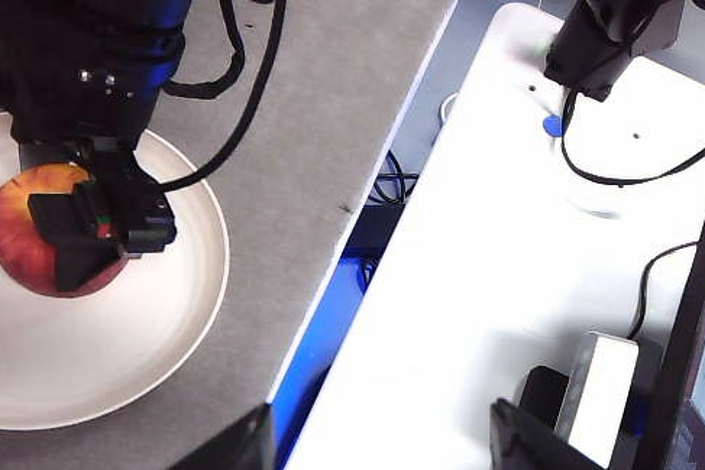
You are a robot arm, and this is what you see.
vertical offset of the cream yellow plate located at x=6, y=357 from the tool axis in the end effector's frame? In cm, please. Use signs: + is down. 9.7
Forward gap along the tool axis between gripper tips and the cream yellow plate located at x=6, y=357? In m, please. 0.225
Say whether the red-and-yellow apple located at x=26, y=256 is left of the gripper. Yes
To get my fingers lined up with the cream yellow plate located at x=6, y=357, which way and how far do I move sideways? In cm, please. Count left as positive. 21.5
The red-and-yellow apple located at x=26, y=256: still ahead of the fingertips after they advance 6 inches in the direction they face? Yes
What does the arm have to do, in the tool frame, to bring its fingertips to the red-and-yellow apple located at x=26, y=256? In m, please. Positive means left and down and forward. 0.189, 0.035, 0.221
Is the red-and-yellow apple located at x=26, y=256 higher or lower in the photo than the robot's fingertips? Higher
